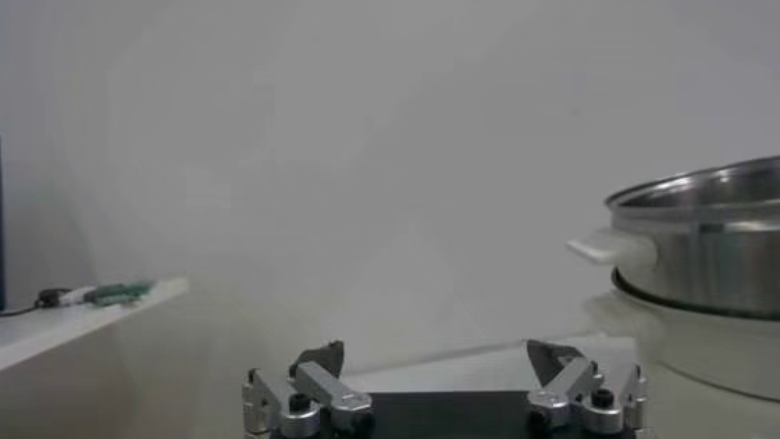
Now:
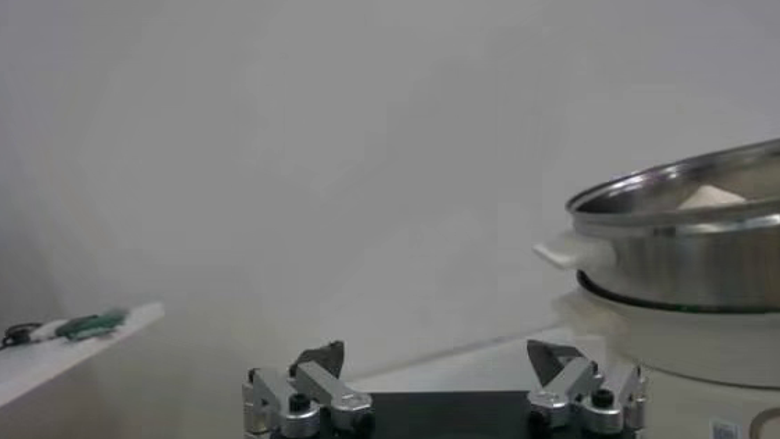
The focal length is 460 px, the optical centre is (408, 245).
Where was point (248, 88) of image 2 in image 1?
[286, 70]
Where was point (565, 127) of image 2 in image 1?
[607, 126]
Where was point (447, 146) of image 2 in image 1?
[482, 139]
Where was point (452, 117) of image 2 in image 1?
[490, 110]
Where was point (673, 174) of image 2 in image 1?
[724, 178]
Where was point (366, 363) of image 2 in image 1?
[378, 358]
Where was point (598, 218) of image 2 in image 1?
[640, 213]
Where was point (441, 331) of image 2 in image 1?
[463, 329]
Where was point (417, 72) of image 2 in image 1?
[457, 62]
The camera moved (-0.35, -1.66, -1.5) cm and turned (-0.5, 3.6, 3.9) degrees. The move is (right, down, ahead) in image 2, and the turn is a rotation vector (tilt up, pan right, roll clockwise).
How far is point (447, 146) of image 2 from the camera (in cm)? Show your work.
Same point in image 1: (482, 139)
Lens distortion: small
Corrected for the turn = (482, 139) rotated by (0.5, -3.6, -3.9) degrees = (445, 132)
Parallax in y = 132 - 146 = -14 px
Pixels from centre = 132 - 245 = -113 px
Depth = (focal length * move down - pixels from centre * move ahead) / parallax = (460 * (-1.66) - (-113) * (-1.5)) / (-14) = (-763.6 - 169.5) / (-14) = -933.1 / (-14) = 66.7 cm
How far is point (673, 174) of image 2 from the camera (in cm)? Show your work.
Same point in image 1: (724, 178)
Lens distortion: small
Corrected for the turn = (724, 178) rotated by (0.5, -3.6, -3.9) degrees = (678, 157)
Parallax in y = 157 - 174 = -17 px
Pixels from centre = 157 - 245 = -88 px
Depth = (focal length * move down - pixels from centre * move ahead) / parallax = (460 * (-1.66) - (-88) * (-1.5)) / (-17) = (-763.6 - 132) / (-17) = -895.6 / (-17) = 52.7 cm
